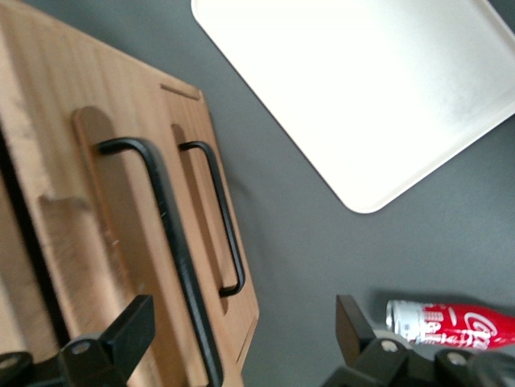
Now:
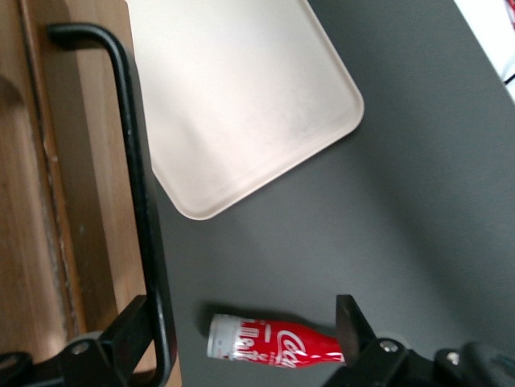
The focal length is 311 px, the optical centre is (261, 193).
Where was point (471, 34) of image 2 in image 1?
out of view
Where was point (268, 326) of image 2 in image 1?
[450, 309]
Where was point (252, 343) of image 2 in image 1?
[438, 327]
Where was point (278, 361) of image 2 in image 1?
[469, 343]
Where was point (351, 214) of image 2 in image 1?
out of view
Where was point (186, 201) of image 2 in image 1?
[352, 198]
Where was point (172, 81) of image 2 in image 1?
[328, 84]
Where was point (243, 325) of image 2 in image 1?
[425, 309]
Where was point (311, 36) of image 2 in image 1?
[472, 12]
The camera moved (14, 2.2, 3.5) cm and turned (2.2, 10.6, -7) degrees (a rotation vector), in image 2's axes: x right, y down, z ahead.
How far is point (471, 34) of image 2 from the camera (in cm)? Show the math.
Same point in image 1: out of view, so can't triangulate
Depth ≈ 37.8 cm
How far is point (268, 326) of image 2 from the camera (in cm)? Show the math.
Same point in image 1: (450, 309)
Lens distortion: small
Without the rotation = (450, 309) rotated by (-2.2, -10.6, 7) degrees = (366, 330)
Disparity in x = 366 - 268 = 98 px
Pixels from centre = 366 - 261 = 105 px
Depth = (focal length · move right - pixels from centre · move ahead) / disparity = (311 · 14 - 105 · 3.5) / 98 = (4354 - 367.5) / 98 = 3986.5 / 98 = 40.7 cm
